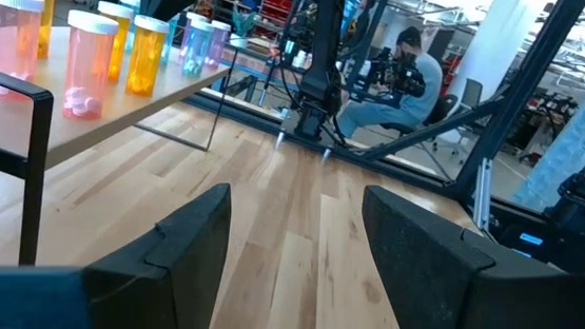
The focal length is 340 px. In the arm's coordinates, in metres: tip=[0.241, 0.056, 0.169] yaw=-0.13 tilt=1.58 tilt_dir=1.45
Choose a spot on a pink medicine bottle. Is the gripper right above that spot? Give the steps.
Pink medicine bottle: pixel (18, 6)
Spot straight below the gripper: below the image
Offset right in the image ≈ -0.164 m
Offset up in the image ≈ 0.106 m
Image right, in the arm's axes = (cos(yaw), sin(yaw)) = (cos(-0.13), sin(-0.13)) = (0.992, -0.130)
Image up, in the arm's axes = (-sin(yaw), cos(yaw)) = (0.130, 0.992)
Move = offset right × image right + offset up × image up = -0.164 × (0.992, -0.130) + 0.106 × (0.130, 0.992) = (-0.149, 0.126) m
Goal = tip + move = (0.241, 0.056) + (-0.149, 0.126) = (0.092, 0.182) m
Length of the move = √((-0.149)² + 0.126²) = 0.195 m
Lined up (within 0.02 m)? 0.195 ≥ 0.02, so no
